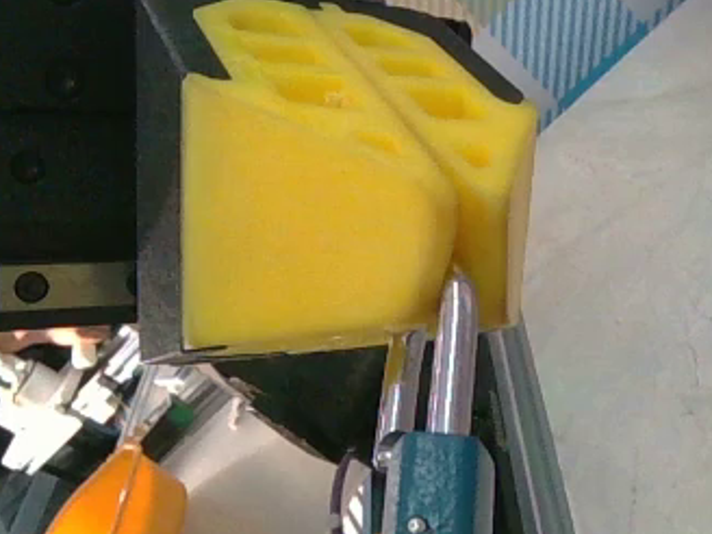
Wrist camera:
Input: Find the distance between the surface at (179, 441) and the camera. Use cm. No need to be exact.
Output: The z-distance from the camera to the surface at (179, 441) is 88 cm.
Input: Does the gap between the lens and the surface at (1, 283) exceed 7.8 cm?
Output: Yes
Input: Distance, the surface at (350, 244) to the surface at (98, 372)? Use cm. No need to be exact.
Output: The estimated distance from the surface at (98, 372) to the surface at (350, 244) is 125 cm.
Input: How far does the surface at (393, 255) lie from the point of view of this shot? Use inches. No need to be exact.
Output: From where the picture was taken, the surface at (393, 255) is about 4 in away.
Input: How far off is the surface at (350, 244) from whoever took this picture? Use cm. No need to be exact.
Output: The camera sees the surface at (350, 244) at a depth of 10 cm.
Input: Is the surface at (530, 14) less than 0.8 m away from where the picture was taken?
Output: Yes
